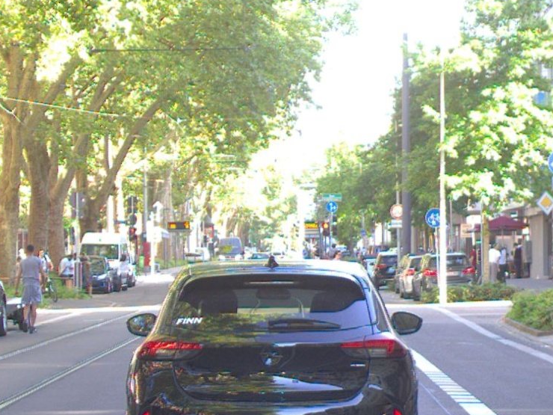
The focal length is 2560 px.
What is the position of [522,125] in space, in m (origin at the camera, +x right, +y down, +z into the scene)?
(7.54, -2.51, 78.26)

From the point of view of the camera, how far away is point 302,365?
14050mm

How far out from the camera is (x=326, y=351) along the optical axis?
14054 millimetres

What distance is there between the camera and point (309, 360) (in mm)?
14138

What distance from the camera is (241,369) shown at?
46.3ft

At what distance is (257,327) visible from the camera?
14.2 metres

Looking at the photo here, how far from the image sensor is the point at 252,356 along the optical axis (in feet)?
46.0

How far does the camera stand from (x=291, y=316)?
14.3m

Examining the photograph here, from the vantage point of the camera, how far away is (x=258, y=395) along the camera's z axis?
555 inches

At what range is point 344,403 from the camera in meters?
14.1

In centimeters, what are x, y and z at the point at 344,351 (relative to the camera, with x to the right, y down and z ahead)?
(37, 79, 1409)
